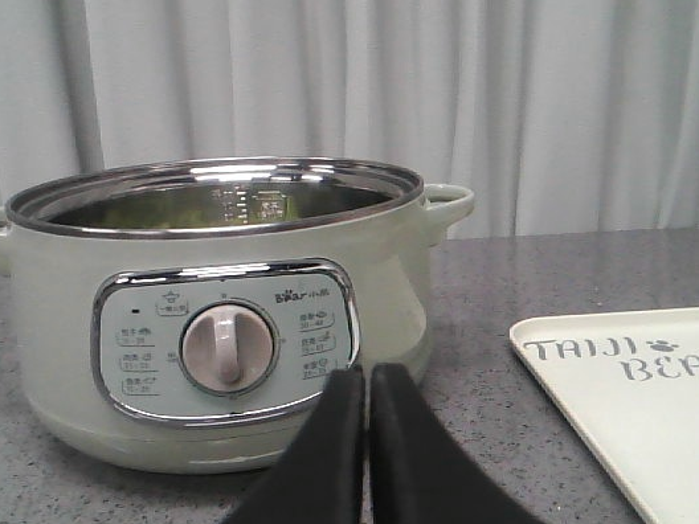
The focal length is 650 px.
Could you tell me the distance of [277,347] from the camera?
293mm

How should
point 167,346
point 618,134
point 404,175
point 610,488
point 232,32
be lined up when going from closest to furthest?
point 167,346
point 610,488
point 404,175
point 232,32
point 618,134

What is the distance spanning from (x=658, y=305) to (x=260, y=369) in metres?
0.399

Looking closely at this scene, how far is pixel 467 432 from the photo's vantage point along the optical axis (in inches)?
14.66

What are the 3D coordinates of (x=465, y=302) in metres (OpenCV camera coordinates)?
(0.102, 0.036, 0.576)

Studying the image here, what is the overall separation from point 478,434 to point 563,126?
0.493m

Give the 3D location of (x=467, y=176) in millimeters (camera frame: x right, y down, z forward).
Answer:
(138, -99, 759)

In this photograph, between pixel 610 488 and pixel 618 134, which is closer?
pixel 610 488

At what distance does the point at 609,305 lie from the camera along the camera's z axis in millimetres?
557

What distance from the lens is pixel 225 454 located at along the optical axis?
312 millimetres

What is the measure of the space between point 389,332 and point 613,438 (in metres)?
0.135

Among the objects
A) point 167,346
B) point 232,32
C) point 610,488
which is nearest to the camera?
point 167,346

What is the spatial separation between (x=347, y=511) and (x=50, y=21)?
2.442 ft

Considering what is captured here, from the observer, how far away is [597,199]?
78.5cm

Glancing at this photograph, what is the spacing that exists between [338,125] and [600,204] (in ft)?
1.105

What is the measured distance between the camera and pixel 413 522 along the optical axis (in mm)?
71

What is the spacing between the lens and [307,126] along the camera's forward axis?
2.461 ft

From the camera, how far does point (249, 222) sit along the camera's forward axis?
50.6cm

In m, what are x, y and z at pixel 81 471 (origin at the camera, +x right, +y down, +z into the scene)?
(-0.140, 0.110, 0.350)

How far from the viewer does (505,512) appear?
72mm

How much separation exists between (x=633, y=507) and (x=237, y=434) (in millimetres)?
182

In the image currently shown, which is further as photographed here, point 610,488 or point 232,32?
point 232,32

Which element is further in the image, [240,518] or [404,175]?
[404,175]
